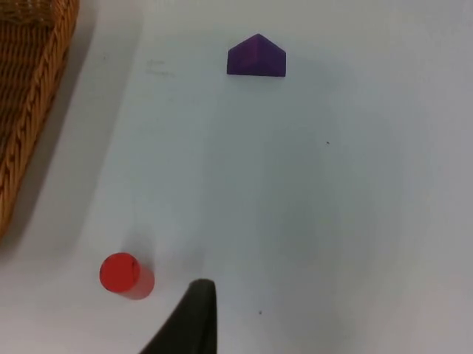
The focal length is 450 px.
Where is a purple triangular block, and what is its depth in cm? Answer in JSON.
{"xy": [256, 56], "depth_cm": 42.6}
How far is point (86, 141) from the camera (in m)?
0.429
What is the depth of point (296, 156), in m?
0.425
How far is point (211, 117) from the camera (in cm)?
43.9
